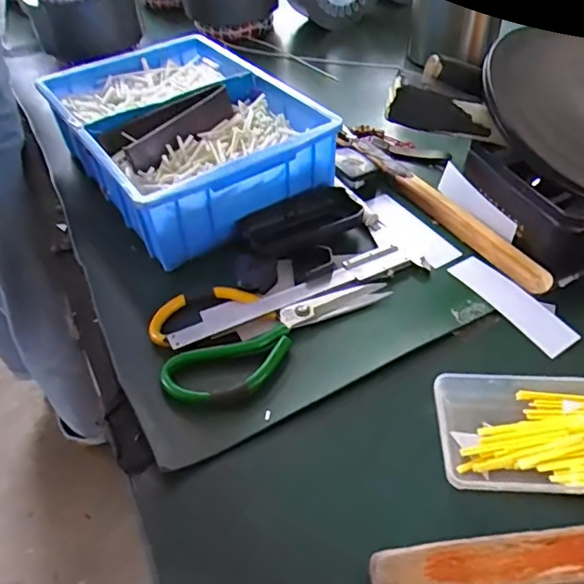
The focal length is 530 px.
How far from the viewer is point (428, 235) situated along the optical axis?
1.608 feet

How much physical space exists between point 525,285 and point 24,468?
1.071 m

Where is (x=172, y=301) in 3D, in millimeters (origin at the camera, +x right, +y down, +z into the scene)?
(-98, 8, 436)

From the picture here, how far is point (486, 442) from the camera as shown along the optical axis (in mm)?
347

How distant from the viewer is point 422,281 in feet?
1.494

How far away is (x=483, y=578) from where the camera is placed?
0.918ft

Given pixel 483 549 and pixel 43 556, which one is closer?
pixel 483 549

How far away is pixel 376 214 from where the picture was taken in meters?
0.504

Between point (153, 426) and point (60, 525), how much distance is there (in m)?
0.858

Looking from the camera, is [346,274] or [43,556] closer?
[346,274]

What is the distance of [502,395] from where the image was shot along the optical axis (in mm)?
366

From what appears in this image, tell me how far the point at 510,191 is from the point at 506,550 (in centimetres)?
29.1

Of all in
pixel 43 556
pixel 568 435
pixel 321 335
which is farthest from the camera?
pixel 43 556

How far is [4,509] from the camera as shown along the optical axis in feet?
3.469

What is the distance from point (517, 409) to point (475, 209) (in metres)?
0.201

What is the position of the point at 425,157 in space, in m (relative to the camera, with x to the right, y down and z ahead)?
(0.150, -0.151, 0.593)

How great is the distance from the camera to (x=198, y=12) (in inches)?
33.28

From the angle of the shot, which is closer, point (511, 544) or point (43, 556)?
point (511, 544)

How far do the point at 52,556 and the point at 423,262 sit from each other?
960 millimetres

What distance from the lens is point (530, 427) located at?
0.349 m

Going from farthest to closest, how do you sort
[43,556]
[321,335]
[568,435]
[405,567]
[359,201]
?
[43,556] → [359,201] → [321,335] → [568,435] → [405,567]

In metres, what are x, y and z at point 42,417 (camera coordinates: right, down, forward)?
(-0.572, 0.288, 1.213)

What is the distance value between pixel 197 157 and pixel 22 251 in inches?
13.62
